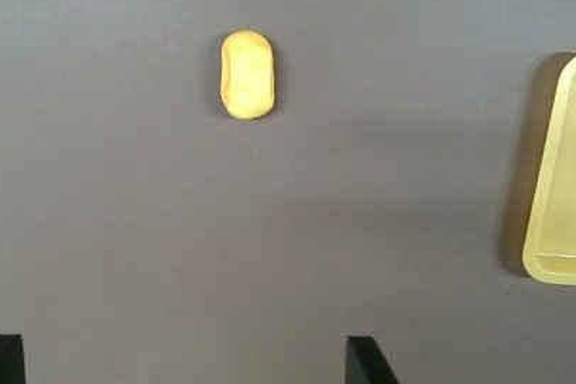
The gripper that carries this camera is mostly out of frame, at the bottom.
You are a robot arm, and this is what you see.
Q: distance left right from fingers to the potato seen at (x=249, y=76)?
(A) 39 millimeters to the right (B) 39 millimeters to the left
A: (A) 39 millimeters to the right
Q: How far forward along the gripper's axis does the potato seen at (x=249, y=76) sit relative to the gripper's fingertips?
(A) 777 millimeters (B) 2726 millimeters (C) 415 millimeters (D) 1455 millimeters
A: (C) 415 millimeters
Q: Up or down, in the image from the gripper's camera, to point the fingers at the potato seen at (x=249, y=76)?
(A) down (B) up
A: (B) up
